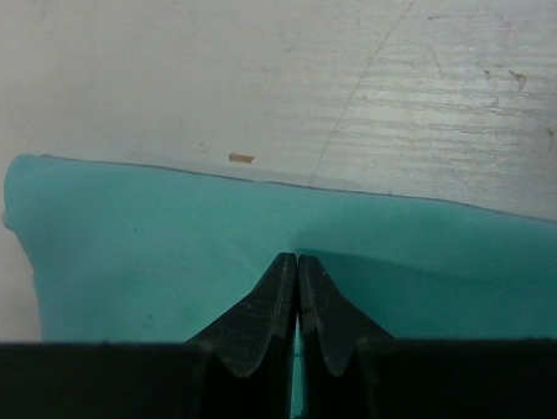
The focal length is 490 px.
Question: Taking depth into account, what's the distance between point x=350, y=226 and point x=56, y=213? No need to be exact. Spell it out.
Answer: Six inches.

Question: Point x=114, y=257 vs point x=350, y=226: how much deeper into the scene is the first? No need to be exact. Spell it out.
Answer: Two inches.

Question: How far into the scene is point x=405, y=217, counting from the camera? No need to be exact. Spell it out.
Answer: Five inches.

Question: Work out whether point x=203, y=113 or point x=56, y=213 is the more distant one.
Answer: Point x=56, y=213.

Question: What's the depth of point x=175, y=202 in this frame? No need to be exact. Spell it out.
Answer: Seven inches.

Question: the depth at point x=185, y=141? No need to be exact. Spell it out.
Answer: Seven inches.

Question: how far is point x=175, y=202 from point x=405, y=217 in real life
No need to be exact. Spell it out.
Answer: Three inches.

Question: Between point x=114, y=257 and point x=203, y=113, what's the distance? No need to be exact. Spell it out.
Answer: Three inches.

